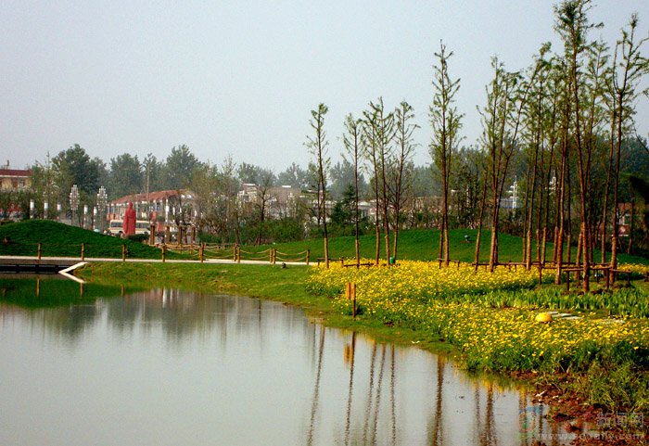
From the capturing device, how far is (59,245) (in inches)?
2092

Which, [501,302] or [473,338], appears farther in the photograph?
[501,302]

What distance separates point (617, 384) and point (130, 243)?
4557 cm

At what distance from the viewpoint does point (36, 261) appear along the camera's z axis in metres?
47.8

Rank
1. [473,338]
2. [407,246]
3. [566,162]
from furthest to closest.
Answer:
[407,246] > [566,162] > [473,338]

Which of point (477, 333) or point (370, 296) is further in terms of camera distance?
point (370, 296)

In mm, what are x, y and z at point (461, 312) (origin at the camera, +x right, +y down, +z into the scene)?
(3631, 2363, 21922)

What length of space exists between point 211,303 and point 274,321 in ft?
21.0

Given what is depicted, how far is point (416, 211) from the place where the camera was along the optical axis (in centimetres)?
7750

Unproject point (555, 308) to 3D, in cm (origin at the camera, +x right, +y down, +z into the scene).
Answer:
(632, 233, 2255)

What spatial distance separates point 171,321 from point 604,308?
12588mm

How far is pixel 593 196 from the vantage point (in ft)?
163

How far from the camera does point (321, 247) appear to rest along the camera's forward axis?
5556cm

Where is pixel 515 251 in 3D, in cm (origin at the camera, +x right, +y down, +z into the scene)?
(1127, 169, 4859)

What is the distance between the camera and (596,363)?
48.4ft

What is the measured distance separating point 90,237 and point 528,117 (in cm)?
3299

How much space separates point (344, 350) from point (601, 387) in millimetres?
7475

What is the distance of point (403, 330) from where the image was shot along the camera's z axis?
2248 cm

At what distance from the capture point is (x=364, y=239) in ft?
182

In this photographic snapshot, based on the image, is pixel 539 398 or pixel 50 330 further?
pixel 50 330

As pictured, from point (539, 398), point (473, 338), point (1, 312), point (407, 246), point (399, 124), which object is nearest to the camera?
point (539, 398)

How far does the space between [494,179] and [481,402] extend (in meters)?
21.4

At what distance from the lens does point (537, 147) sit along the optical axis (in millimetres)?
33875
